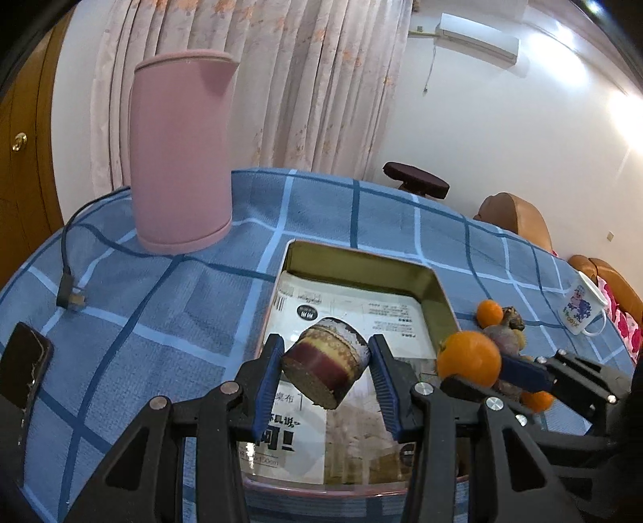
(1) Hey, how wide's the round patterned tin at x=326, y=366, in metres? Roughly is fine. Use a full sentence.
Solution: The span of the round patterned tin at x=326, y=366 from edge to edge is 0.03 m.
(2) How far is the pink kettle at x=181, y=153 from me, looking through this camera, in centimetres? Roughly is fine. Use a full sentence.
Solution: Measured from the camera, the pink kettle at x=181, y=153 is 19 cm away.
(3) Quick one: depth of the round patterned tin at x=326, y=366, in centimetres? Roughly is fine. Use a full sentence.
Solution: The estimated depth of the round patterned tin at x=326, y=366 from the camera is 9 cm.
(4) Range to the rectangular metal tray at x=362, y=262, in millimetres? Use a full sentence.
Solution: The estimated depth of the rectangular metal tray at x=362, y=262 from the camera is 243 mm.
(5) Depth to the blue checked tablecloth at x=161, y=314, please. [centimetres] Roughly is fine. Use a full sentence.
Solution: Measured from the camera, the blue checked tablecloth at x=161, y=314 is 18 cm away.
